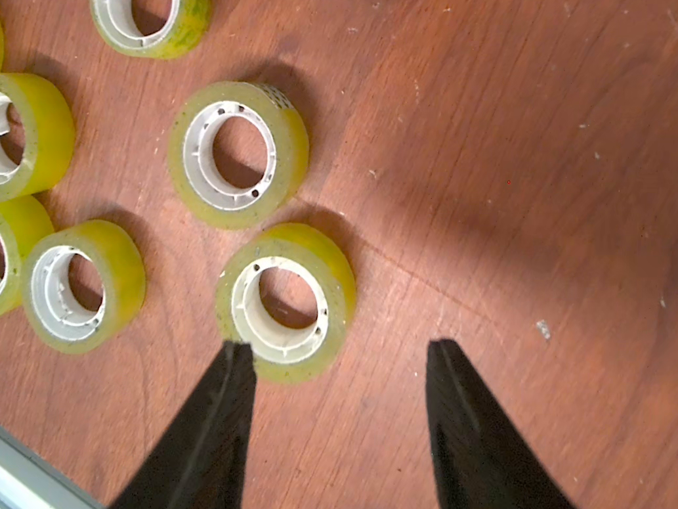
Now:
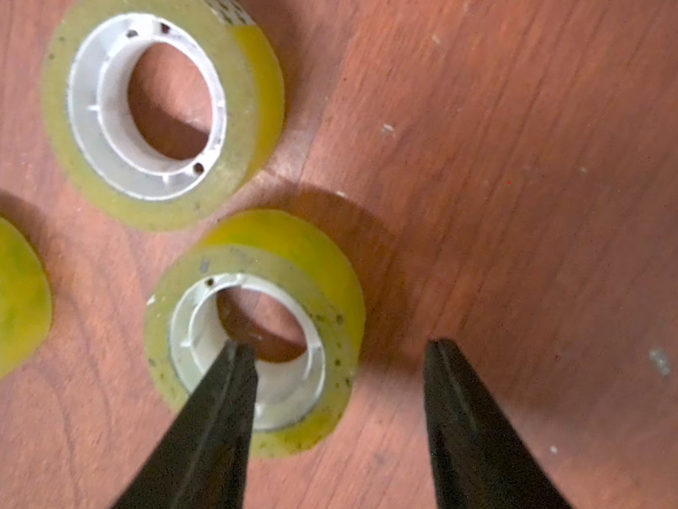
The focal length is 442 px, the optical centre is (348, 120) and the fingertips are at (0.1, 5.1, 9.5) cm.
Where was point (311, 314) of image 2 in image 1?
[321, 283]
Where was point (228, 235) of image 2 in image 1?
[271, 235]
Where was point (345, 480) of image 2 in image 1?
[340, 420]
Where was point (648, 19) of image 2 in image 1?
[520, 113]
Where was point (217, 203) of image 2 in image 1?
[267, 214]
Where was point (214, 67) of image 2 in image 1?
[271, 132]
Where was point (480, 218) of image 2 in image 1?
[428, 231]
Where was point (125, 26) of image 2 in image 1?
[218, 107]
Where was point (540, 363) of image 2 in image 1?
[468, 329]
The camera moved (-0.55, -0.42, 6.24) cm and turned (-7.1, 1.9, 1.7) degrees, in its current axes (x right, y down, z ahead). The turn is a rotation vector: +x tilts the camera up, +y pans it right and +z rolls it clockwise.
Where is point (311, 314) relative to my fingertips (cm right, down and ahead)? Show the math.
Match in image 1: (321, 283)
Lens distortion: small
Without the rotation = (321, 283) rotated by (7.1, -1.9, -1.7) degrees = (311, 224)
Disparity in y = 224 - 314 = -90 px
Pixels from centre = 224 - 120 = 104 px
Depth = (focal length * move down - pixels from centre * move ahead) / disparity = (442 * (-0.42) - 104 * 6.24) / (-90) = (-185.64 - 648.96) / (-90) = -834.6 / (-90) = 9.3 cm
Right of the camera: about -0.8 cm
Down from the camera: about 3.8 cm
Offset = (right, down, depth) - fingertips = (-0.8, 3.8, 9.3) - (0.1, 5.1, 9.5) = (-0.9, -1.3, -0.2) cm
Is that point where the fingertips would close? maybe
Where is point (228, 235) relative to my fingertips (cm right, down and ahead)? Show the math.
Match in image 1: (271, 235)
Lens distortion: small, but non-square pixels can throw off triangulation
Depth by eye: about 9.5 cm
Right of the camera: about -2.6 cm
Down from the camera: about 2.3 cm
Offset = (right, down, depth) - fingertips = (-2.6, 2.3, 9.5) - (0.1, 5.1, 9.5) = (-2.7, -2.8, 0.0) cm
Is that point where the fingertips would close? no
